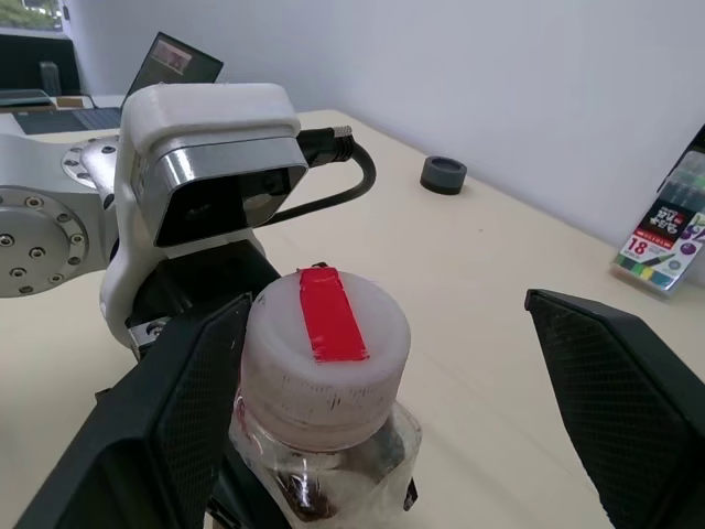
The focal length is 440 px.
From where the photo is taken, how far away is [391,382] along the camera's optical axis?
0.098m

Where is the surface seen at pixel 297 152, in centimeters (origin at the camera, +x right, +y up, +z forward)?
(-1.4, 3.1, 12.2)

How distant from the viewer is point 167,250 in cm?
14.9

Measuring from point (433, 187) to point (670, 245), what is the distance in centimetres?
30.6

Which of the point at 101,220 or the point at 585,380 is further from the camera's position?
the point at 101,220

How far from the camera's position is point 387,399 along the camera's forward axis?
101 mm

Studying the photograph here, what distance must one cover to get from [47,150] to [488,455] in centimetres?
29.9

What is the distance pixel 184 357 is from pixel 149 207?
6.3 centimetres

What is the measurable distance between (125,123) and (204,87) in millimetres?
23

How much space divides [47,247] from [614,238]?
2.181 ft

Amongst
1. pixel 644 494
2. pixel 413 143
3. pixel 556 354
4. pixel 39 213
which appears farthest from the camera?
pixel 413 143

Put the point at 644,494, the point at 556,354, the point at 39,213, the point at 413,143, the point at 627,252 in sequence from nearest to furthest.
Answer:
the point at 644,494, the point at 556,354, the point at 39,213, the point at 627,252, the point at 413,143

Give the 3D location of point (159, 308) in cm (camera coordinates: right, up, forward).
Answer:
(-6.5, -1.5, 15.1)

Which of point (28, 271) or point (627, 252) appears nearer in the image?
point (28, 271)

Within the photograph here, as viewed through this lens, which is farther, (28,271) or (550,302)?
(28,271)

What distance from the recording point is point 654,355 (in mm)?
69

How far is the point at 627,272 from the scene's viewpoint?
20.19 inches

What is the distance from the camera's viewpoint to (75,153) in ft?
0.647

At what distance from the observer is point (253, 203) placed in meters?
0.133

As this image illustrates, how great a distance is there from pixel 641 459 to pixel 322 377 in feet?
0.184

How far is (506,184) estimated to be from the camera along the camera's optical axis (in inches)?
27.90

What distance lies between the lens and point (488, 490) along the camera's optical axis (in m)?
0.259

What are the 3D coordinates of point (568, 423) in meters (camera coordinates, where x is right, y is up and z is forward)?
(0.044, -0.032, 0.086)
